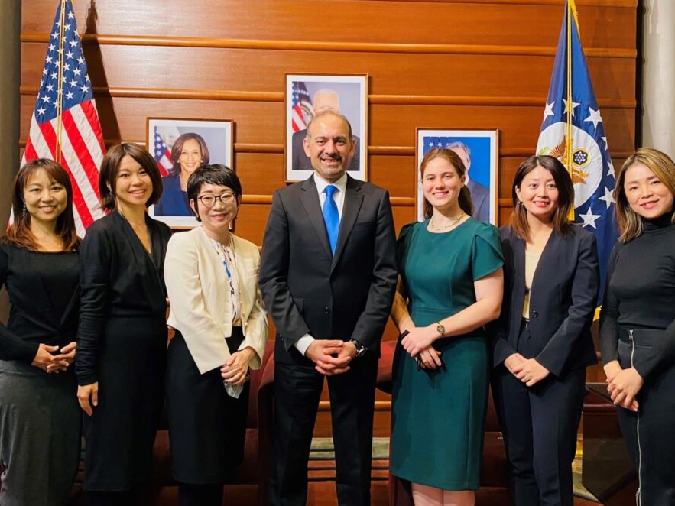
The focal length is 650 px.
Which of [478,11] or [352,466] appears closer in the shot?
[352,466]

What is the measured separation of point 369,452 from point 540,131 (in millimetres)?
2547

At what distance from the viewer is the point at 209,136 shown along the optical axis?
4.14 m

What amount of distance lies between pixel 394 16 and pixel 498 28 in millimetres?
698

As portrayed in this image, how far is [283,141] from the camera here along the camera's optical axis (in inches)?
164

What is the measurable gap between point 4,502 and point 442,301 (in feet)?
5.66

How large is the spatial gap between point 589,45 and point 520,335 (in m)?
2.84

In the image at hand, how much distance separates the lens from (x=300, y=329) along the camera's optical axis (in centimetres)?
225

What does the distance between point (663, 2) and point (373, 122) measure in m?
2.02

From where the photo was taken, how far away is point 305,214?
2337 millimetres

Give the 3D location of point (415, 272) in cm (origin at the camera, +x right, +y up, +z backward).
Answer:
(29, -7, -238)

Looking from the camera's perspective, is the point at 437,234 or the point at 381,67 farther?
the point at 381,67

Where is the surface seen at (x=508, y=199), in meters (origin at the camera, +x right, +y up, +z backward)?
(1.13, 0.35, -4.26)

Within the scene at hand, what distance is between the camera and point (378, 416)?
4159 mm

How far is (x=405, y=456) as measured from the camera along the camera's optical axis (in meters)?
2.37

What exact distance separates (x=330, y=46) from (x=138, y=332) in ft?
8.43

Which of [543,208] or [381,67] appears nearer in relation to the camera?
[543,208]

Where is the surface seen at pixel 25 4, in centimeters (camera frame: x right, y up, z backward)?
(-197, 158, -410)

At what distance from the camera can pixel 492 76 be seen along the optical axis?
168 inches

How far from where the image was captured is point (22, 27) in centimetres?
410

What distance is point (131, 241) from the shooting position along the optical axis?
91.8 inches
